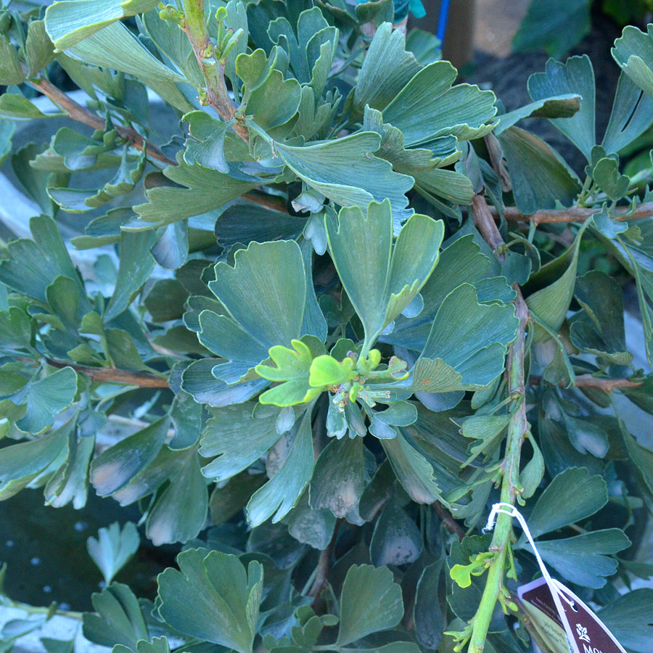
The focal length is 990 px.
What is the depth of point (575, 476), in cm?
47.7
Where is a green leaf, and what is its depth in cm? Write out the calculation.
Pixel: (382, 261)
Edge pixels: (368, 347), (387, 200)
Size in the image = √((387 - 368)² + (347 - 200)²) = 148 px
Actual size ≈ 5.6 cm
Distance = focal length · actual size / size in the image = 990 · 5.6 / 148 = 37.5 cm
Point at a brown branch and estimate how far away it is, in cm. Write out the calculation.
Pixel: (96, 119)
Edge pixels: (30, 81), (174, 164)
Size in the image = √((174 - 30)² + (164 - 81)²) = 166 px
Actual size ≈ 8.9 cm
Distance = focal length · actual size / size in the image = 990 · 8.9 / 166 = 53.1 cm
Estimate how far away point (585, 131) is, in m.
0.54
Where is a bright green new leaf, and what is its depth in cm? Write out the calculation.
Pixel: (292, 372)
Edge pixels: (274, 403), (312, 337)
Size in the image = √((312 - 274)² + (403 - 337)²) = 76 px
Actual size ≈ 2.7 cm
Distance = focal length · actual size / size in the image = 990 · 2.7 / 76 = 35.2 cm
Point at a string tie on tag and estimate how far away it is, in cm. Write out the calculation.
Pixel: (529, 536)
Edge pixels: (497, 504), (572, 609)
Size in the image = √((572 - 497)² + (609 - 504)²) = 129 px
Actual size ≈ 5.5 cm
Distance = focal length · actual size / size in the image = 990 · 5.5 / 129 = 42.2 cm
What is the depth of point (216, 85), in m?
0.39
